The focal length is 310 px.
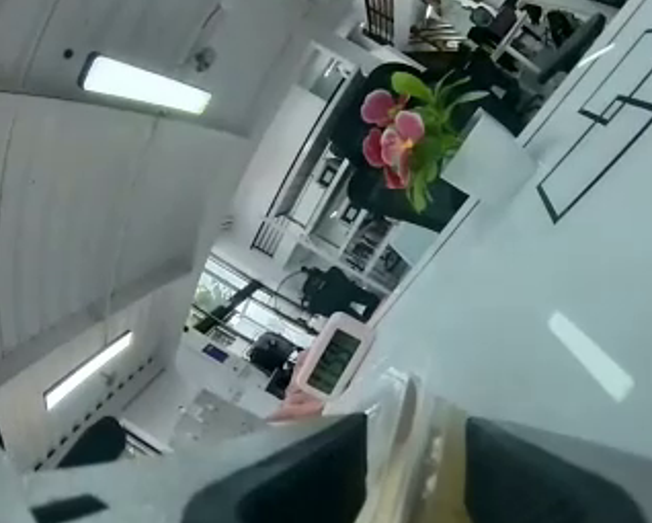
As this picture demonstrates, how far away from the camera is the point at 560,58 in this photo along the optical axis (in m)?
0.466

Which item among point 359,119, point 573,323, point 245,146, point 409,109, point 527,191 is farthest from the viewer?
point 245,146

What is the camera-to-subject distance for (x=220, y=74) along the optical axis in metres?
2.848

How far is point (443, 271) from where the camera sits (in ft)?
1.054

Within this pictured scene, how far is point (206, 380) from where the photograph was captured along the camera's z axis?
15.478 feet

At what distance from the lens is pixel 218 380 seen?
4.789 metres

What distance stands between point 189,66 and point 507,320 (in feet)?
10.219

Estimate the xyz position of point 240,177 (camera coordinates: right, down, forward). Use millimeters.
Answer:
(-1067, -1019, 3894)

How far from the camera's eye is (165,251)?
368.1cm

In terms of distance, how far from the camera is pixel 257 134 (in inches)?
146.74

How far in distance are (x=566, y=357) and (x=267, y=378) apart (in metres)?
5.482

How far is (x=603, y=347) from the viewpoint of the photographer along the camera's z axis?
80mm

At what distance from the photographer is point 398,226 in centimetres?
253.4

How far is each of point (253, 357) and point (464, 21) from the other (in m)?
5.623

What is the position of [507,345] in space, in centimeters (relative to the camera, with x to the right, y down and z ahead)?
(9.5, 4.7, 14.3)

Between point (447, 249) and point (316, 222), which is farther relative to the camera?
point (316, 222)

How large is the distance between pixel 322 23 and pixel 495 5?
6.815 ft

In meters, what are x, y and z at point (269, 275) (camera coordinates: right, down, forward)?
(-0.959, 0.241, 5.444)

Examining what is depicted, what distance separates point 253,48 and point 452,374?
3.702m

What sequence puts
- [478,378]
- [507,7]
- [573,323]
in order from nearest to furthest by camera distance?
[573,323]
[478,378]
[507,7]

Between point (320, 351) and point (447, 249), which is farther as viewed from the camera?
point (320, 351)

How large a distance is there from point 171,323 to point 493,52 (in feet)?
17.331
